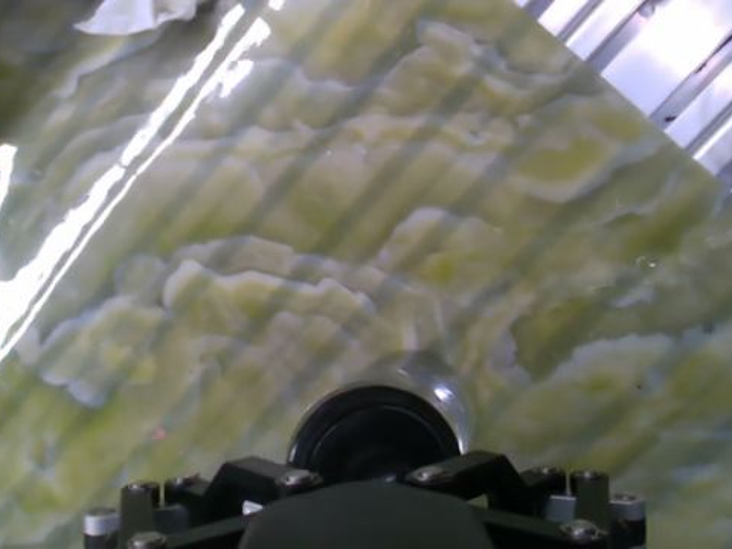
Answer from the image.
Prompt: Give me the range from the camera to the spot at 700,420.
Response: 31.6 cm.

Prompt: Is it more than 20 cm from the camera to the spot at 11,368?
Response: Yes.

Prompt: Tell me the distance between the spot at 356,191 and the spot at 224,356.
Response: 11.7 cm.

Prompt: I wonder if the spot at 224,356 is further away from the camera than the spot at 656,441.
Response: Yes.

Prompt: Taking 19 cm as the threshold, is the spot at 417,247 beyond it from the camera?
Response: Yes.

